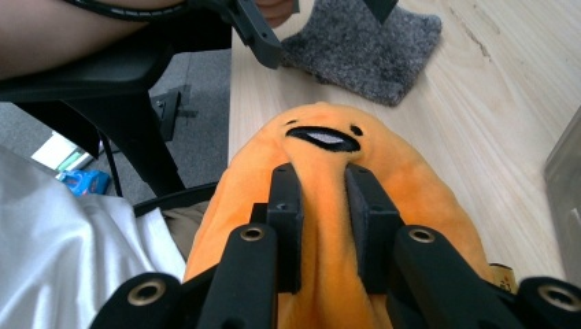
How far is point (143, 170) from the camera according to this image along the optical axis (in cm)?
48.6

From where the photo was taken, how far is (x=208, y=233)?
0.291 ft

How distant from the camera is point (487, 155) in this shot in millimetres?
230

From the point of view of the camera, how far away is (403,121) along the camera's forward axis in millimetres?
265

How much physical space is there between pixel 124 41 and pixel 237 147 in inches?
7.36

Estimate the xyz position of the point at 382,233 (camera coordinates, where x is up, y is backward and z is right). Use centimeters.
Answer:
(-1.7, -7.4, 2.3)

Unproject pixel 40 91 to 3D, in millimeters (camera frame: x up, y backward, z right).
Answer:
(81, -327, -276)

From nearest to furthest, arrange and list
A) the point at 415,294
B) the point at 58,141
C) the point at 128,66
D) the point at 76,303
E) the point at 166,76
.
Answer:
the point at 415,294, the point at 76,303, the point at 128,66, the point at 58,141, the point at 166,76

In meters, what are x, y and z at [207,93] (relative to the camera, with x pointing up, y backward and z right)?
(0.336, -1.423, -0.396)

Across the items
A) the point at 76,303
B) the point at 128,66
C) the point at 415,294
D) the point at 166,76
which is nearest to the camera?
the point at 415,294

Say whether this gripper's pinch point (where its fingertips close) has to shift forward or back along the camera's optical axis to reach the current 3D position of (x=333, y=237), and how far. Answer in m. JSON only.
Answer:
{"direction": "back", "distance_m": 0.029}

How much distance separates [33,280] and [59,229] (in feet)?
0.175

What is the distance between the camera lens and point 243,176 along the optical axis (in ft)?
0.340

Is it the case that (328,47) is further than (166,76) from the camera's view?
No

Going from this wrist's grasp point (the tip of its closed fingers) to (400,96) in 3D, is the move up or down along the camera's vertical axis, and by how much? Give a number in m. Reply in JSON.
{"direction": "up", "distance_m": 0.069}

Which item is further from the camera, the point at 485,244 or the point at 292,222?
the point at 485,244

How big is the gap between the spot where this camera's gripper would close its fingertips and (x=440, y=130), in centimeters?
18.6

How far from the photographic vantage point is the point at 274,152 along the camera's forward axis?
4.42 inches

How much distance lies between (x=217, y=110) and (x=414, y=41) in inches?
45.22

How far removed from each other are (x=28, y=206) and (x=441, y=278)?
0.378 meters

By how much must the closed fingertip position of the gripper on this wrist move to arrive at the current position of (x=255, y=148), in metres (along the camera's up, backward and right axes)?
(0.013, -0.008, -0.023)

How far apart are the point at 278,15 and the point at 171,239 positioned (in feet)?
0.824

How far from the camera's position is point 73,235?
28.1cm

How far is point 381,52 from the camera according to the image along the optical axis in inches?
10.70

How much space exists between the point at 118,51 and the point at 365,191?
0.346 metres

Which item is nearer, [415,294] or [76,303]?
[415,294]

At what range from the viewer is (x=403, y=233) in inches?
2.74
